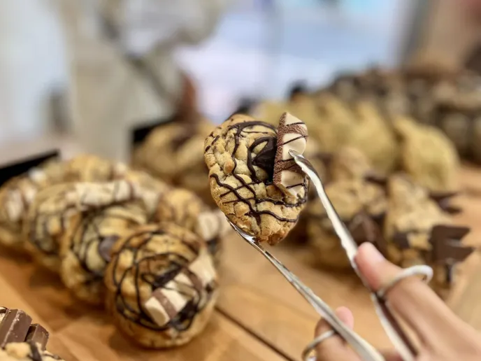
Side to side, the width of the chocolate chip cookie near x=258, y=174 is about 0.084 m.
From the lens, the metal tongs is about 0.411 m away.
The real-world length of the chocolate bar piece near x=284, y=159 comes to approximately 0.050 m.
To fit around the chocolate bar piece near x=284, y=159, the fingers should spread 0.017 m.
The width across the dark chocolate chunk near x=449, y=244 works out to 0.036 m.
